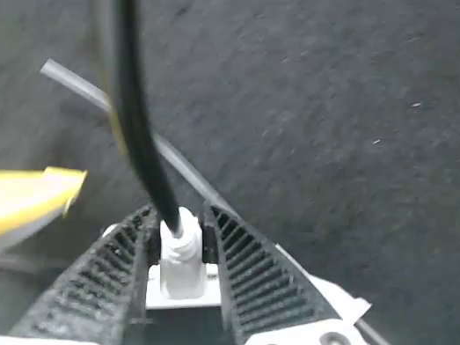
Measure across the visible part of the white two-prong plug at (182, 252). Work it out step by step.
Real size: about 1.3 cm
Opposite edges: (161, 254), (201, 252)
Size in the image = sqrt((201 - 161)^2 + (254 - 252)^2) = 40 px
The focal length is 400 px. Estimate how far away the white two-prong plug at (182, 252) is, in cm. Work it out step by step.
Distance = focal length * real size / size in the image = 400 * 1.3 / 40 = 13.0 cm
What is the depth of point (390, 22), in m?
0.19
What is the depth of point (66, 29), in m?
0.23
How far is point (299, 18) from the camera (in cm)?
19.8
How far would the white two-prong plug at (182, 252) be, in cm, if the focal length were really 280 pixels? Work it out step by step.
Distance = focal length * real size / size in the image = 280 * 1.3 / 40 = 9.1 cm
